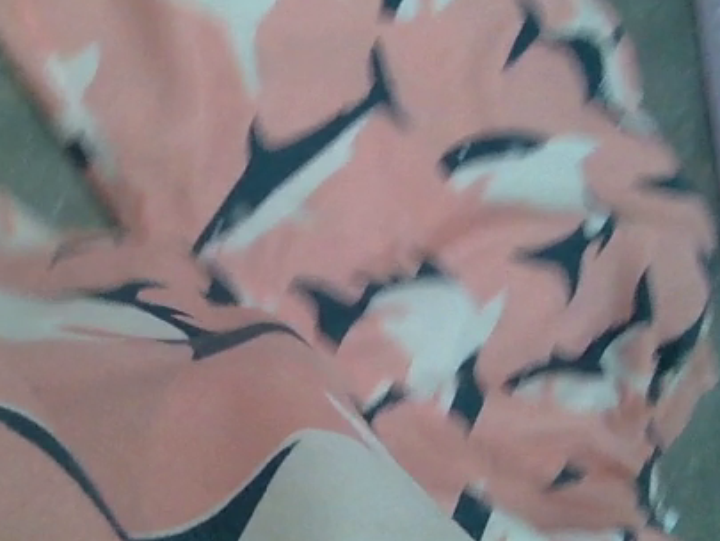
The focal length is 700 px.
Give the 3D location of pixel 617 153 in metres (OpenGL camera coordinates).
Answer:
(0.161, 0.073, -0.466)

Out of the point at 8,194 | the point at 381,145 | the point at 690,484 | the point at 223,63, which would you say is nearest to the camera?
the point at 8,194

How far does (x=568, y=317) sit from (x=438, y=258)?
0.088m

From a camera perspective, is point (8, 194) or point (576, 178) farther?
point (576, 178)

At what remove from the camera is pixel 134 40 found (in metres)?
0.318

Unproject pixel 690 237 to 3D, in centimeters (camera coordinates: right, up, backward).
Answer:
(19.9, 2.0, -45.1)

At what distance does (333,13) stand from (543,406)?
0.813ft

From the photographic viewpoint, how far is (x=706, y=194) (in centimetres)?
52.8

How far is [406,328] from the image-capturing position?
37.0 centimetres

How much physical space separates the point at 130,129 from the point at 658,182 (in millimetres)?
334

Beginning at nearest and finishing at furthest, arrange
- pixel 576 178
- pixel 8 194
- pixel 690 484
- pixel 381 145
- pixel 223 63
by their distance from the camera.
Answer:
1. pixel 8 194
2. pixel 223 63
3. pixel 381 145
4. pixel 576 178
5. pixel 690 484

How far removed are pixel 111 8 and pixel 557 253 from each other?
0.277 meters

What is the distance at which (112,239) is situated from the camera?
30.4cm

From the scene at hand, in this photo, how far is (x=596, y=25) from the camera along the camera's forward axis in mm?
473

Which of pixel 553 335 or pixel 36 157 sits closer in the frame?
pixel 36 157

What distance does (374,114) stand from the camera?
15.13 inches

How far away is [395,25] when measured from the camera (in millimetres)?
395

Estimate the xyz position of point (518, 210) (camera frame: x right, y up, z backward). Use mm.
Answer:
(92, 35, -427)

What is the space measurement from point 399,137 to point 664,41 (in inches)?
9.40

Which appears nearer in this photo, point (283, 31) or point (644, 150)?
point (283, 31)

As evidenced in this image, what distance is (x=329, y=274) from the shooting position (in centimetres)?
36.0

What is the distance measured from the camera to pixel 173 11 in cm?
32.9

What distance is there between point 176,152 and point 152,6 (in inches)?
2.74
